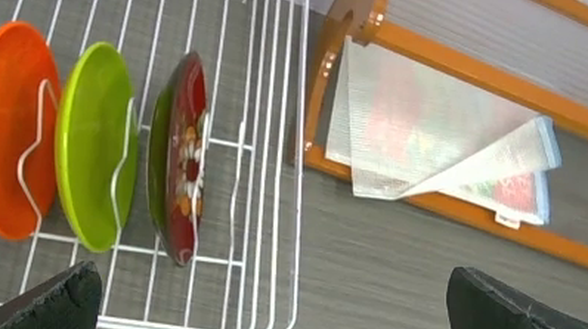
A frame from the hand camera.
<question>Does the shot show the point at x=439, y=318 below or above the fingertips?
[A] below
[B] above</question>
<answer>A</answer>
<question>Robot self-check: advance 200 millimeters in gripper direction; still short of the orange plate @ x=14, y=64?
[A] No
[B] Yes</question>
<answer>B</answer>
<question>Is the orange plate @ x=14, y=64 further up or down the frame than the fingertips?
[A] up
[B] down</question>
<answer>A</answer>
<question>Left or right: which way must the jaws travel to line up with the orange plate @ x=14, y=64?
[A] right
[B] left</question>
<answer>B</answer>
